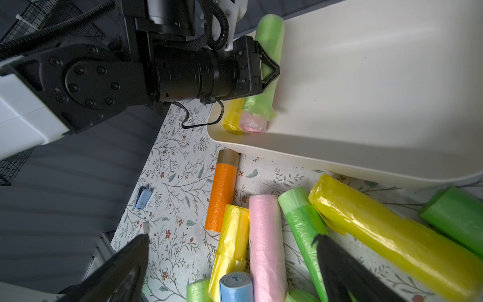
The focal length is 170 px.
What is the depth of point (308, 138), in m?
0.302
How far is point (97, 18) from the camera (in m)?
0.156
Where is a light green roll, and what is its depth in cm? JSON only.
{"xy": [270, 28], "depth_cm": 27.0}
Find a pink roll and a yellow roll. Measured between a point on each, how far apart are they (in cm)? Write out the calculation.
Pink roll: at (267, 256), depth ≈ 23.1 cm
Yellow roll: at (391, 230), depth ≈ 17.7 cm
Gap across the image ≈ 13.2 cm
Depth gap = 23.1 − 17.7 = 5.4 cm
Total distance = √(gap across the image² + depth gap²) = √(13.2² + 5.4²) = 14.3 cm
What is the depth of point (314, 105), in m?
0.317
